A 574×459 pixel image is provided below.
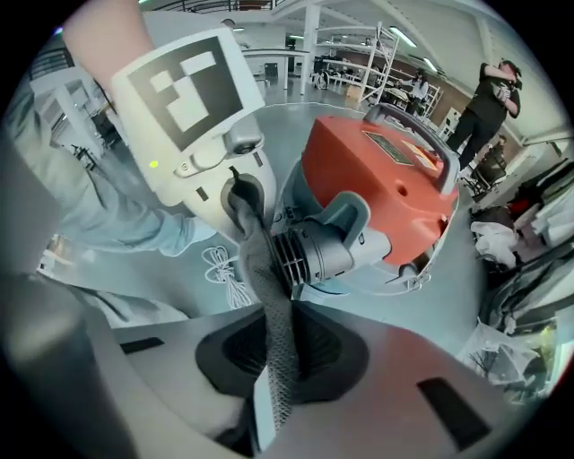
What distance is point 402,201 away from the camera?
0.246 ft

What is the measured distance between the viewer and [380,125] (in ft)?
0.444

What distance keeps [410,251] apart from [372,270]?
0.043 metres

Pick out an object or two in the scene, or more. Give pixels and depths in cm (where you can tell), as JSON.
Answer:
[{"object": "bag", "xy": [265, 288]}, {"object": "white cord", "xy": [216, 270]}, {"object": "vacuum", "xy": [386, 171], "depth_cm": 8.4}]

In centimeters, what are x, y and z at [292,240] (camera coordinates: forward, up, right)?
(10.9, -0.7, 0.4)

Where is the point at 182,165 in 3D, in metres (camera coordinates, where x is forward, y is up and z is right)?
(0.070, 0.045, -0.070)

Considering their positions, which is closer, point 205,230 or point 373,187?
point 373,187

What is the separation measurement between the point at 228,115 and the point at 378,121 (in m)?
0.182

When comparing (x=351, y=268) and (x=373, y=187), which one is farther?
(x=351, y=268)

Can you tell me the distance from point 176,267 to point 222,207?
1.696ft

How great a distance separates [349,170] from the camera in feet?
0.317

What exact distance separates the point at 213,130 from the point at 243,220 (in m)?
0.089

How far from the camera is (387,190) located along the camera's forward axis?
76 millimetres

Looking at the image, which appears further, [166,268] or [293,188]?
[166,268]

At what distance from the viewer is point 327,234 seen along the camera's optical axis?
105 millimetres

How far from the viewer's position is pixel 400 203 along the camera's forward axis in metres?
0.076

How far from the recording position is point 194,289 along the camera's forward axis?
409 millimetres

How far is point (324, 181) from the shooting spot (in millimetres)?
124
